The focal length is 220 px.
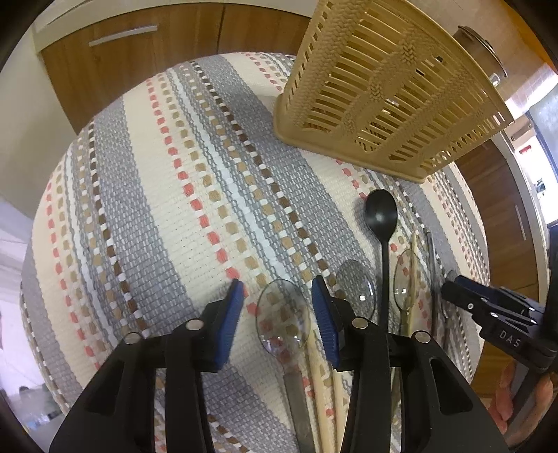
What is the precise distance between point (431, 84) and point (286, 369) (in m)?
0.202

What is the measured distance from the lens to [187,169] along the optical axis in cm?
14.3

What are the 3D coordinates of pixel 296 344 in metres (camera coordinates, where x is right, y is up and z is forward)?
(0.012, -0.076, 0.128)

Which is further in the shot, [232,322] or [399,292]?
[399,292]

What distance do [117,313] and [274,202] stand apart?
0.137 m

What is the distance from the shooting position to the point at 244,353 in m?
0.119

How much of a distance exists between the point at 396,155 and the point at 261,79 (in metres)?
0.160

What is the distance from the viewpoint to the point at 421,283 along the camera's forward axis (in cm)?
17.1

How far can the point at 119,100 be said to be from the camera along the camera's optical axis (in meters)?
0.143

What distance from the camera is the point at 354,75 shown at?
0.303 ft

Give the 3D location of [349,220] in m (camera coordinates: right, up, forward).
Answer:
(0.057, 0.008, 0.166)

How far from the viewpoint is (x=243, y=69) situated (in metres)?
0.191

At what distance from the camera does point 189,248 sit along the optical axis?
0.129 metres

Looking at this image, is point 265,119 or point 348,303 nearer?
point 348,303

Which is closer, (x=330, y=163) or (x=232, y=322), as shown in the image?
(x=232, y=322)

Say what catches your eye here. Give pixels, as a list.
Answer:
- clear plastic spoons (284,316)

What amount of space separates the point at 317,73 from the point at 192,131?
0.109 meters

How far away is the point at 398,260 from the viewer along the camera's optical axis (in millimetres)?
169
